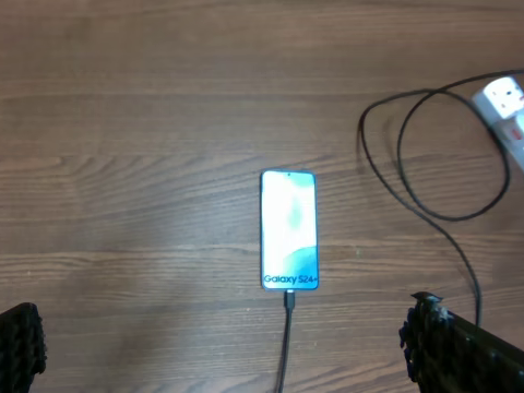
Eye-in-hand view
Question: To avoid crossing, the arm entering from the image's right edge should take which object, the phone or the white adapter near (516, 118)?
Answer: the white adapter

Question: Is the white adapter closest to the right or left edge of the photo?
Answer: right

